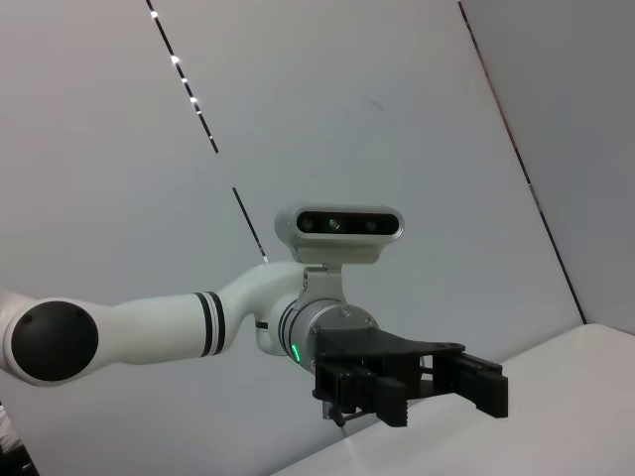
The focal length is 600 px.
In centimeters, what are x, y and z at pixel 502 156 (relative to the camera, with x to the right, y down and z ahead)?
(26.0, -12.2, 88.2)

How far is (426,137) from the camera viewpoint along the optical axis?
0.856 metres

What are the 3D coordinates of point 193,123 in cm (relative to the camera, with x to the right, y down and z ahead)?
(-17.0, -15.2, 78.7)

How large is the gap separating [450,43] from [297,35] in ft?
0.715

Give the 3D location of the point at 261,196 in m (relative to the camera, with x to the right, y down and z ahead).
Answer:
(-0.086, -0.058, 0.818)

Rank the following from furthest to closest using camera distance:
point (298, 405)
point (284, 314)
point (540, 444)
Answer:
point (298, 405) → point (540, 444) → point (284, 314)

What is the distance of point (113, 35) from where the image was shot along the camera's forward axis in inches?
29.64

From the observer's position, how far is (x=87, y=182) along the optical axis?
30.07 inches

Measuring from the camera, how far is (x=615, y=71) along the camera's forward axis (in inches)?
24.82

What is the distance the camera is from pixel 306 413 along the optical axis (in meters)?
0.857

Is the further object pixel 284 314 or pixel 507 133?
pixel 507 133

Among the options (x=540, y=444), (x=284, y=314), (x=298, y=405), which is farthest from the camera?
(x=298, y=405)

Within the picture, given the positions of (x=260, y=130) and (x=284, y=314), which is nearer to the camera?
(x=284, y=314)

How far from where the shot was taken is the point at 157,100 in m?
0.773

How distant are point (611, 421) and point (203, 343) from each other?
45.1 centimetres

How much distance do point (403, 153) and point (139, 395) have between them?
1.607ft

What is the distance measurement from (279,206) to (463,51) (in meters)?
0.341

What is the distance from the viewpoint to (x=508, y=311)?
0.909 m

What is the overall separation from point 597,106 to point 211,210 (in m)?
0.487

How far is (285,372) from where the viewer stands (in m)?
0.844

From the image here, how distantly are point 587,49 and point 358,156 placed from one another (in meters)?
0.313

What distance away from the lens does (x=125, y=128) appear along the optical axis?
2.519 ft
